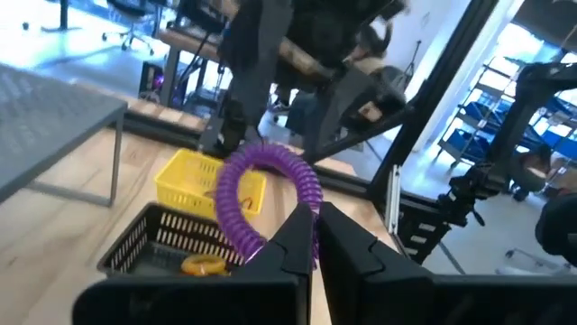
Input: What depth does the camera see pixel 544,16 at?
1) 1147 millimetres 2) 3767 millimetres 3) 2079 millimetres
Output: 2)
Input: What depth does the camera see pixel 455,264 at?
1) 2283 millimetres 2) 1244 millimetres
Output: 1)
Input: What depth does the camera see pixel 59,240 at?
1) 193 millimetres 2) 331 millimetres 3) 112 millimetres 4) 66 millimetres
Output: 2)
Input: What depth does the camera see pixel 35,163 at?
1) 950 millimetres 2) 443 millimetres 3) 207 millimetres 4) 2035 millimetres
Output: 3)
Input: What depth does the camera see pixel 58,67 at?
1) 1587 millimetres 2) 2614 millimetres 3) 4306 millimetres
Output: 2)
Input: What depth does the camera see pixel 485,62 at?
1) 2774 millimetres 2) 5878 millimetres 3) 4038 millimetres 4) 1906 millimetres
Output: 3)
